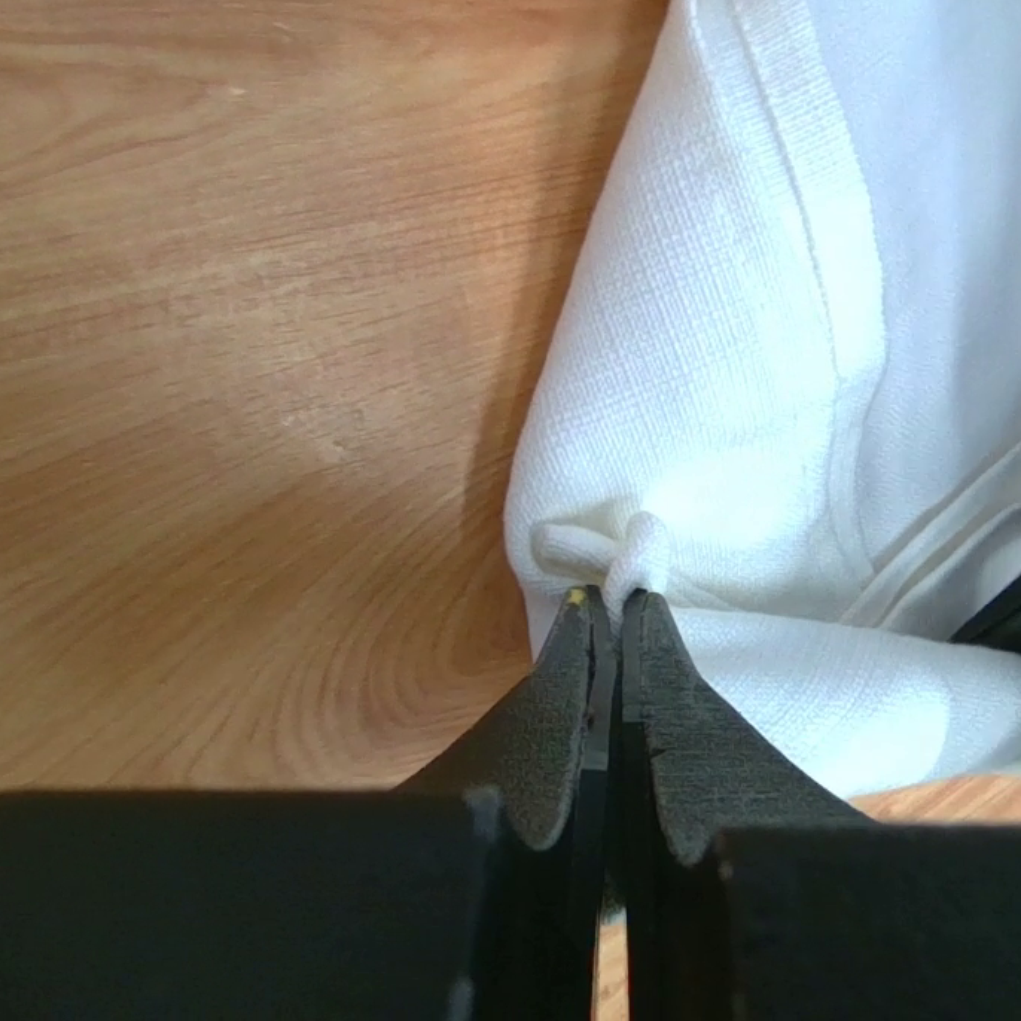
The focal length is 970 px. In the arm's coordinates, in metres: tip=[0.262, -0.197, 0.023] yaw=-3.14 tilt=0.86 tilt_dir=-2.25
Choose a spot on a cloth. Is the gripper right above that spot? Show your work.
Cloth: pixel (944, 200)
Where the gripper would land: (558, 587)
Gap right in the picture ≈ 0.092 m
Gap up in the picture ≈ 0.066 m
Picture right, in the arm's axes = (cos(yaw), sin(yaw)) = (cos(-3.14), sin(-3.14)) = (-1.000, -0.002)
Picture up, in the arm's axes = (-sin(yaw), cos(yaw)) = (0.002, -1.000)
Move = gap right × picture right + gap up × picture up = 0.092 × (-1.000, -0.002) + 0.066 × (0.002, -1.000) = (-0.092, -0.066) m
Target = tip + move = (0.262, -0.197) + (-0.092, -0.066) = (0.170, -0.263) m
Length of the move = √((-0.092)² + (-0.066)²) = 0.113 m
Lined up (within 0.02 m)? 0.113 ≥ 0.02, so no
